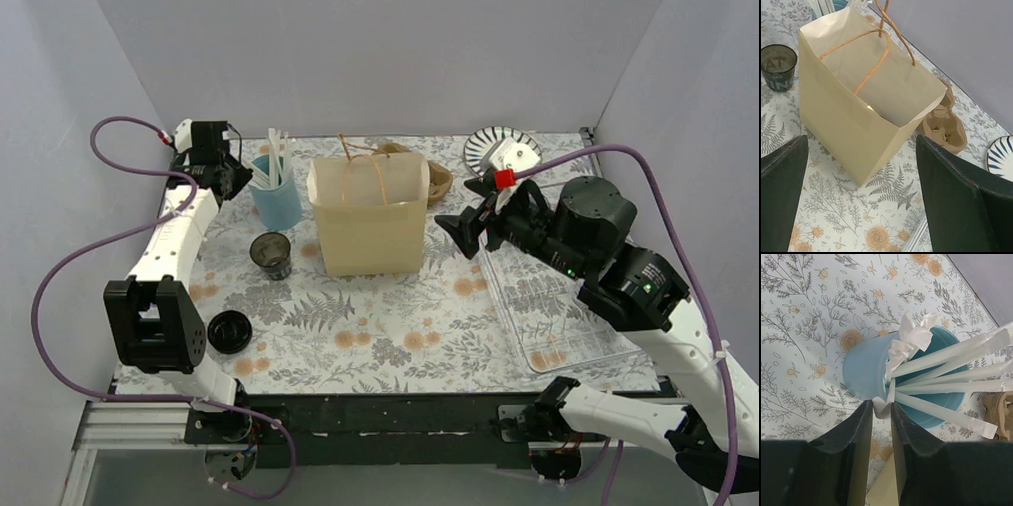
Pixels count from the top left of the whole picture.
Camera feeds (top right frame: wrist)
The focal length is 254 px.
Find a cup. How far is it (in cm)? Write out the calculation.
Position in the image: (777, 67)
Opposite edges: (771, 89), (779, 45)
Span in the image = √((779 − 771)² + (89 − 45)²) = 45 px
Actual span ≈ 10.6 cm
Depth = focal length × actual span / span in the image = 254 × 10.6 / 45 = 59.8 cm
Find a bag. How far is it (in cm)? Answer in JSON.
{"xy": [851, 119], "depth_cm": 37.9}
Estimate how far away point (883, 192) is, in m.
0.547
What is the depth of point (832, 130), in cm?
47.0
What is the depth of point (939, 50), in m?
0.772
